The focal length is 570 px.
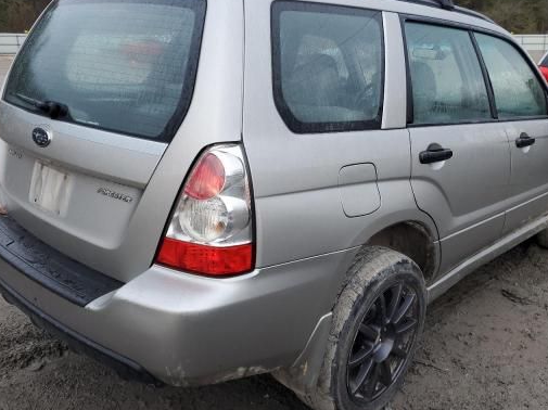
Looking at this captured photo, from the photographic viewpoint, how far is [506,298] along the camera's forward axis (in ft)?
12.0

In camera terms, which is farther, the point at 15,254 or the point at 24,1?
the point at 24,1

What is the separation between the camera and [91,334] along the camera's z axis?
77.3 inches

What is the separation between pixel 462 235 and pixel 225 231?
155 cm

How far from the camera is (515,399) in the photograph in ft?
8.64

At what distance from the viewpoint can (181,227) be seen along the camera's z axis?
6.15 ft

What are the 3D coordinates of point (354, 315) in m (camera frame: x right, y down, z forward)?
(0.31, 0.43, 2.21)

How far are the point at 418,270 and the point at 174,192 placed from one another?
1.24m

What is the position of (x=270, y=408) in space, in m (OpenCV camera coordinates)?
(-0.01, 0.90, 2.55)

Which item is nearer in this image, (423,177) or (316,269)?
(316,269)

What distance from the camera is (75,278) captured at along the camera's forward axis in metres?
2.09

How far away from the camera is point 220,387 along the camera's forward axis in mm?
2674

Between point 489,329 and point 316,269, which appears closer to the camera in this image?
point 316,269

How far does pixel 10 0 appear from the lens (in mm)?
69587

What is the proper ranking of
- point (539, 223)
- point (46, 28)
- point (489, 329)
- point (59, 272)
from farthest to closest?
1. point (539, 223)
2. point (489, 329)
3. point (46, 28)
4. point (59, 272)

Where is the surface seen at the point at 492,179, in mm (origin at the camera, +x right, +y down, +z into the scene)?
(1160, -136, 3006)

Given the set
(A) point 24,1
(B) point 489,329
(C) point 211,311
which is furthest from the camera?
(A) point 24,1

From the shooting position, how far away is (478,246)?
3.14 m

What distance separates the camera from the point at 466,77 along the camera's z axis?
9.84ft

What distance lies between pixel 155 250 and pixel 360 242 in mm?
783

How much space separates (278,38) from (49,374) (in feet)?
6.13

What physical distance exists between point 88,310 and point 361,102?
1314mm

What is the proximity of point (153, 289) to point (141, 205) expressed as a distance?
0.93 ft
